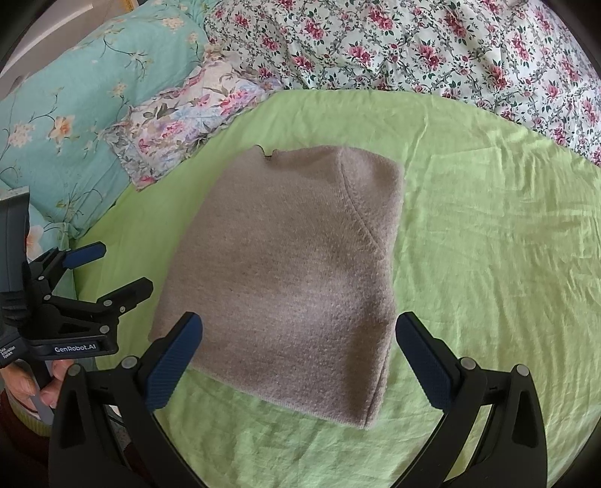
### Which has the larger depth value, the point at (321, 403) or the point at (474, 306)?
The point at (474, 306)

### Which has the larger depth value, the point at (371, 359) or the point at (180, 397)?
The point at (180, 397)

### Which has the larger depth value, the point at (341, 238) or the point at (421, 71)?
The point at (421, 71)

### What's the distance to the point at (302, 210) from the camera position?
0.210 m

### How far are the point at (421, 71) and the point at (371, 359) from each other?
0.505 m

